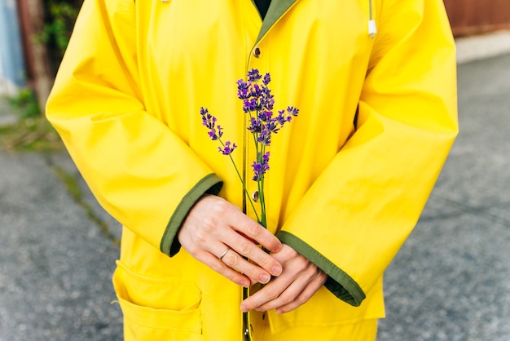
What length does the green cuff trim at (330, 269) have?
=> 0.17 meters
Guess how far the green stem at (242, 183) is from the lens.
=> 1.36 meters
